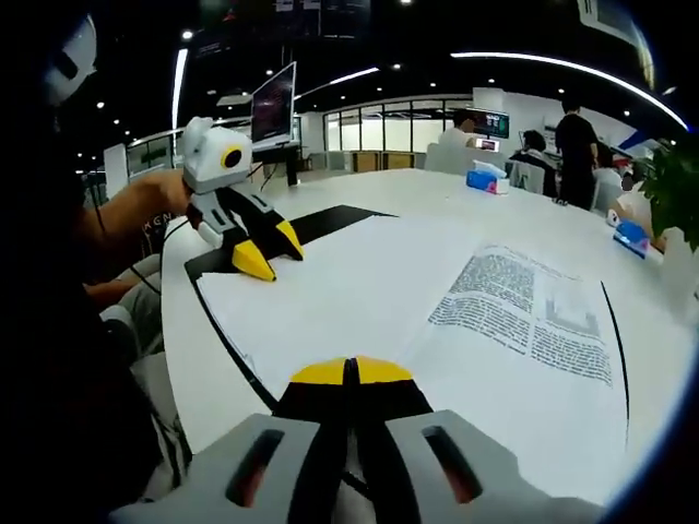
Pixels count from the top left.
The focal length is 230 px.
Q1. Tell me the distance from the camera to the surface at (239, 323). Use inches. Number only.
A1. 6.2

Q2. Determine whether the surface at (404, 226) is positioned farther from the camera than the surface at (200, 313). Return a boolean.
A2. True

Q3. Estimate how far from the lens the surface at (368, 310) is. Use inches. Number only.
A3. 6.7

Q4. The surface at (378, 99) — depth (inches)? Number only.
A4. 191.0

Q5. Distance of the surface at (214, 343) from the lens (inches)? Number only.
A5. 5.6

